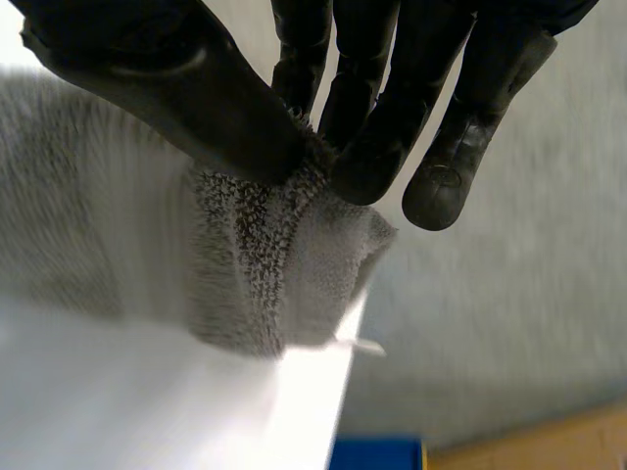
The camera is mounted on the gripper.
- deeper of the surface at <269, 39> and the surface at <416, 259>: the surface at <416, 259>
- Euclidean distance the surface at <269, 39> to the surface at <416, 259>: 46.1 cm
